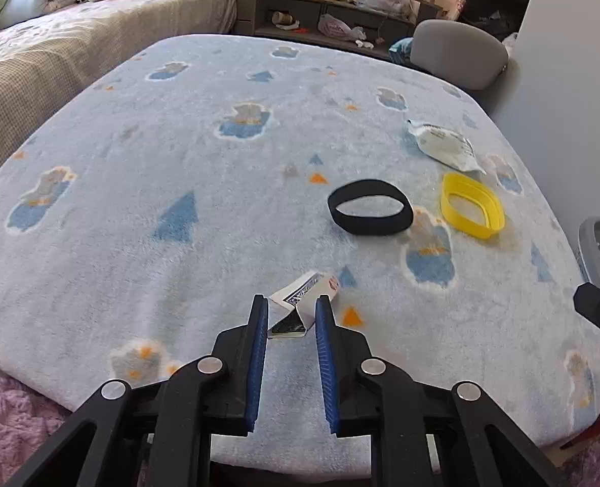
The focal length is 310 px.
Question: Estimate depth: the surface at column 386, row 258.
(A) 10.7 cm (B) 22.5 cm (C) 5.1 cm
Answer: (B) 22.5 cm

Question: Estimate depth: the surface at column 254, row 246.
(A) 21.3 cm (B) 12.5 cm
Answer: (A) 21.3 cm

Question: Estimate depth: the surface at column 183, row 297.
(A) 25.5 cm (B) 17.9 cm
Answer: (B) 17.9 cm

Question: Estimate depth: the surface at column 47, row 189.
(A) 36.1 cm (B) 102.6 cm (C) 60.9 cm (D) 21.4 cm
Answer: (D) 21.4 cm

